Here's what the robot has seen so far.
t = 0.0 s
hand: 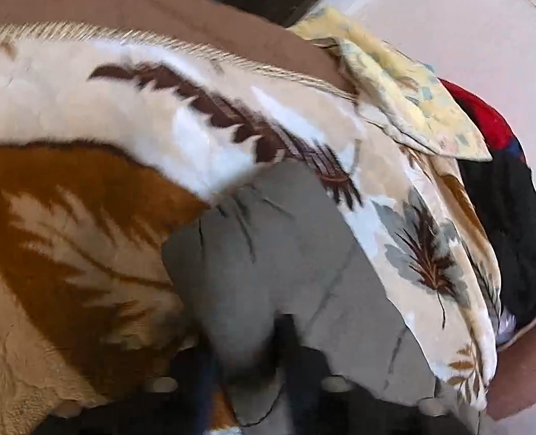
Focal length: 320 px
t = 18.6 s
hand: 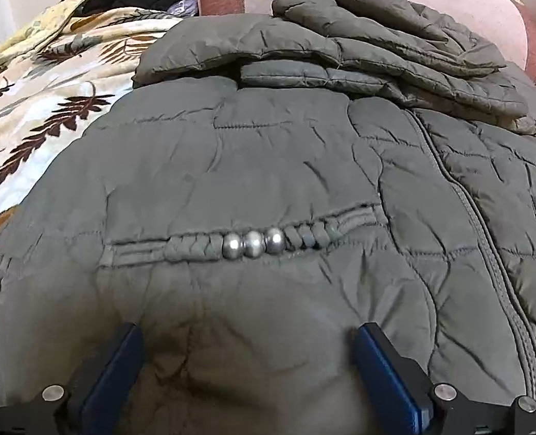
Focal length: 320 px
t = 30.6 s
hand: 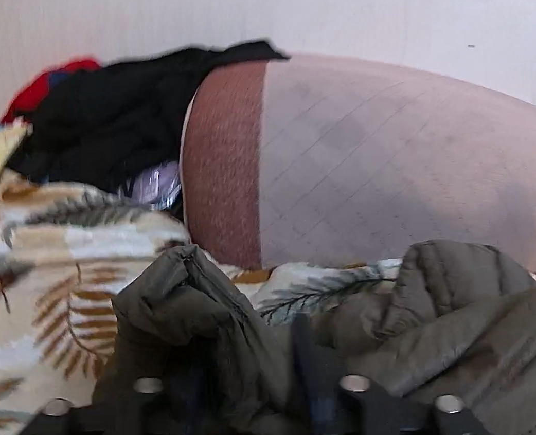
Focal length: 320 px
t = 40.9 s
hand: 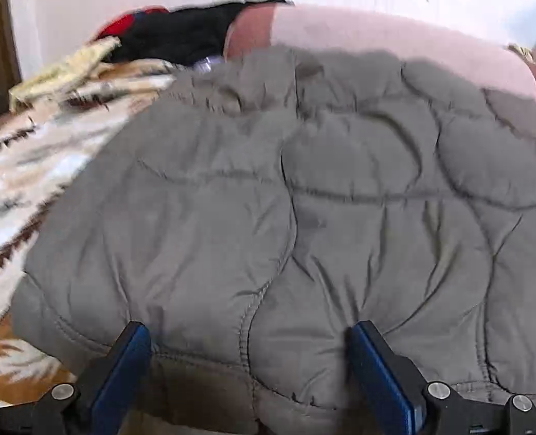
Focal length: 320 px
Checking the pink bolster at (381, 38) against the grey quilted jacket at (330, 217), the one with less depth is the grey quilted jacket.
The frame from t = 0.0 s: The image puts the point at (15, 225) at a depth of 0.091 m.
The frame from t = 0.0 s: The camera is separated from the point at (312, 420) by 0.064 m.
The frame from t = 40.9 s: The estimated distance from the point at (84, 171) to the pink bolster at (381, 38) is 0.601 m.
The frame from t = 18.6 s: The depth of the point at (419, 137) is 0.210 m.
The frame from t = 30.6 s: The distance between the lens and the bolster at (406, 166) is 0.332 m.
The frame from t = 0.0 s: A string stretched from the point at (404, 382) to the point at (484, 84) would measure 0.682 m.
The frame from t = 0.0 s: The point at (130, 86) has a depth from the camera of 0.158 m.
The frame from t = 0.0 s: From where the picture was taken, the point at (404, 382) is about 0.178 m away.
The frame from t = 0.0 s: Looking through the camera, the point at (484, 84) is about 0.546 m away.
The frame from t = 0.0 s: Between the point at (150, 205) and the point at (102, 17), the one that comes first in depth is the point at (150, 205).
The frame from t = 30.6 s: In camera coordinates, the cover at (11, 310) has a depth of 0.254 m.
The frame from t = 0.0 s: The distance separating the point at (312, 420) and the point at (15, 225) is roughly 0.118 m.
